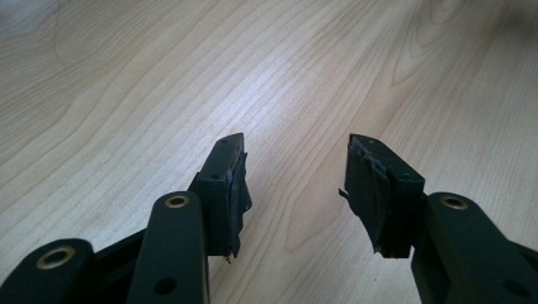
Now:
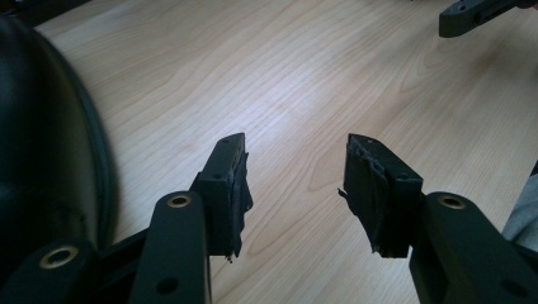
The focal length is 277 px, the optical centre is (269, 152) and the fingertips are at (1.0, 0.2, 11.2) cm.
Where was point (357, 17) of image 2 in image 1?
out of view
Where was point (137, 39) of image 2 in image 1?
[6, 62]
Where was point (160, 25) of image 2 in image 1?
[42, 37]
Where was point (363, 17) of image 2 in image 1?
out of view
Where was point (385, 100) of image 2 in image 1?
[374, 99]
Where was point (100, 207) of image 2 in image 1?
out of view
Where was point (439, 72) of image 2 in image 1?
[437, 51]
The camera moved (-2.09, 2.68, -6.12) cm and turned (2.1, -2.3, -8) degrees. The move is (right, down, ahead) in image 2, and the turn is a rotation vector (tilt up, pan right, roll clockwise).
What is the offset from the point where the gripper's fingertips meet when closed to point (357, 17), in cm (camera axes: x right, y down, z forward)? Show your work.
In image 1: out of view, so can't triangulate
Depth by eye ~ 26.5 cm
Right of the camera ~ 8.5 cm
Down from the camera ~ -13.1 cm
From the fingertips = (right, down, depth) - fingertips = (8.5, -13.1, 26.5) - (1.0, 0.2, 11.2) = (7.5, -13.3, 15.3) cm
If I closed now, would that point be between the fingertips? no
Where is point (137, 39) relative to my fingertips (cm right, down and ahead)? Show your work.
In image 1: (6, 62)
Lens distortion: small
With the camera's turn undone = (6, 62) rotated by (-2.1, 2.3, 8) degrees = (43, 43)
Disparity in x = 43 - 137 = -94 px
Pixels from centre = 43 - 269 = -226 px
Depth = (focal length * move right - pixels from centre * move ahead) / disparity = (277 * (-2.09) - (-226) * (-6.12)) / (-94) = (-578.93 - 1383.12) / (-94) = -1962.05 / (-94) = 20.9 cm
Right of the camera = (x - centre x) * depth / focal length = (137 - 269) * 20.9 / 277 = -10.0 cm
Down from the camera = (y - centre y) * depth / focal length = (39 - 152) * 20.9 / 277 = -8.5 cm
From the fingertips = (right, down, depth) - fingertips = (-10.0, -8.5, 20.9) - (1.0, 0.2, 11.2) = (-11.0, -8.7, 9.7) cm
If I closed now, would that point be between the fingertips? no
